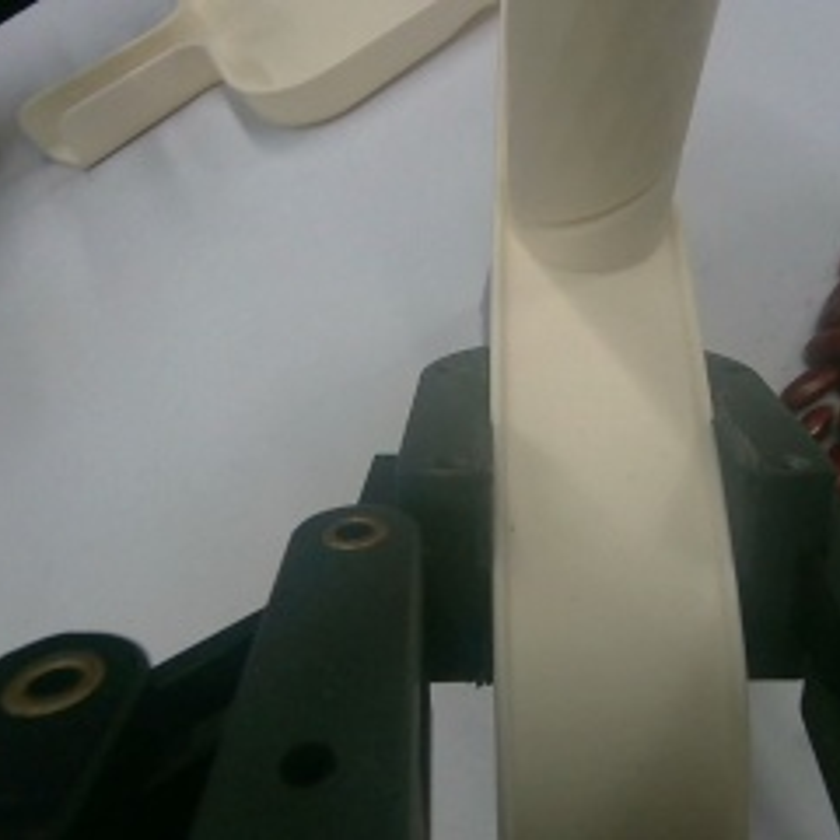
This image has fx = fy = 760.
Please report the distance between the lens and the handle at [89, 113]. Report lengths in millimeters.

298

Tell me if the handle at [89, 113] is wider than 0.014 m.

Yes.

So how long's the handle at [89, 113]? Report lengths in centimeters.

8.1

